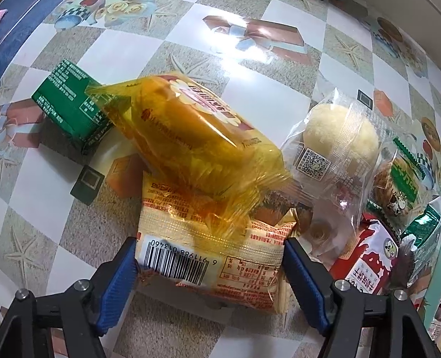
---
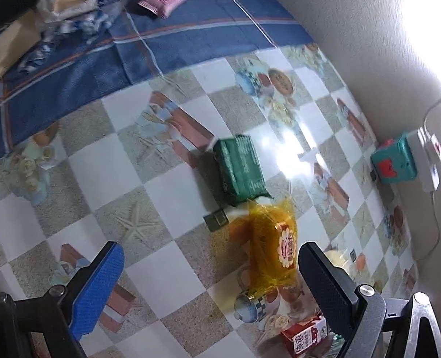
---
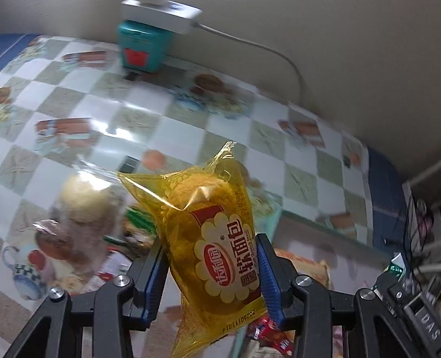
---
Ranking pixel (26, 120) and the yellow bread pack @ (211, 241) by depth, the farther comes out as pixel (26, 120).
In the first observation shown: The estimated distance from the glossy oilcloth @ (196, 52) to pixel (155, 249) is 6 in.
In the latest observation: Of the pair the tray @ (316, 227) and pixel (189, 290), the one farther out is the tray @ (316, 227).
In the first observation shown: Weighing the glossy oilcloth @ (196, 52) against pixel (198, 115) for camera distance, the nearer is pixel (198, 115).
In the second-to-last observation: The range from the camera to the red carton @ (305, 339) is 9 in.
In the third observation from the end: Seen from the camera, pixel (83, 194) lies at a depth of 5 in.
